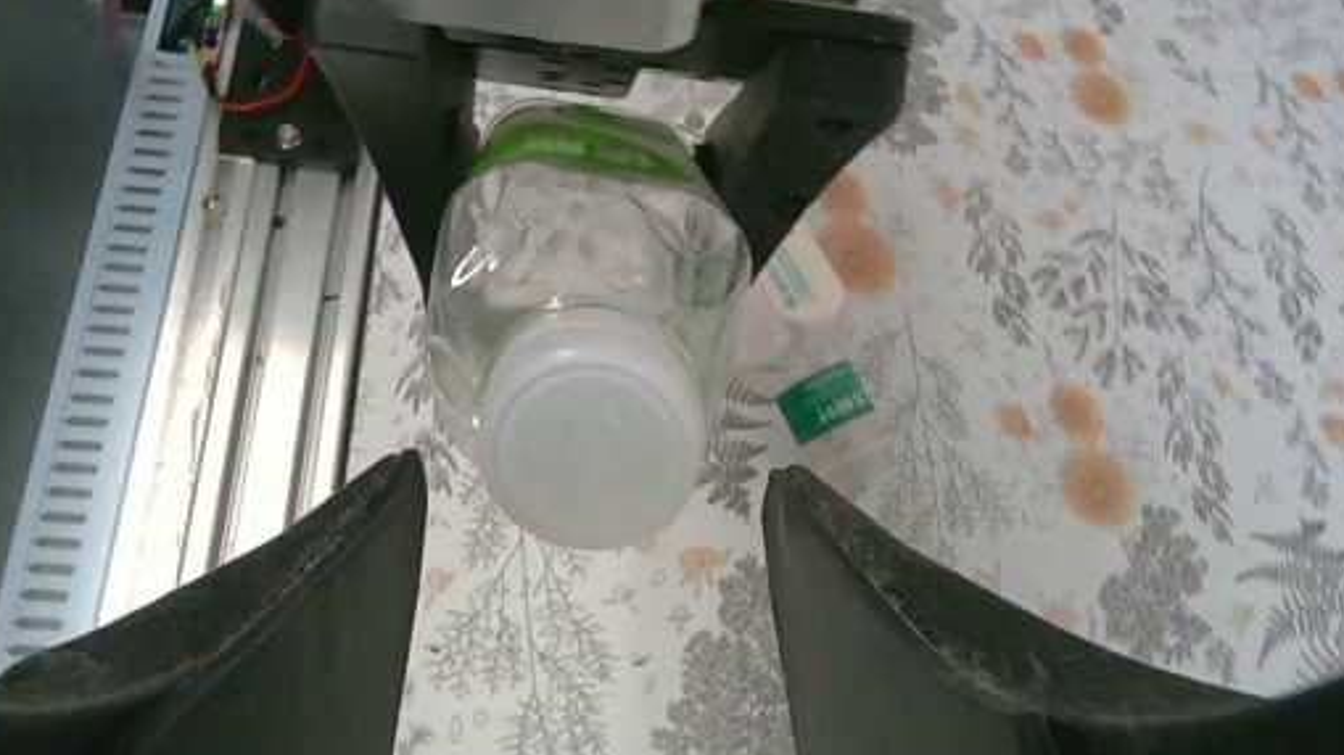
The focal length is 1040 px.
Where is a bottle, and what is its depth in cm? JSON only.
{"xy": [574, 294], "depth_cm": 15.8}
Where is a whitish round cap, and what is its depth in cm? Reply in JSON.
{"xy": [595, 431], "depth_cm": 14.6}
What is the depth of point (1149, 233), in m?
0.613
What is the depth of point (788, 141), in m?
0.194
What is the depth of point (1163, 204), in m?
0.624
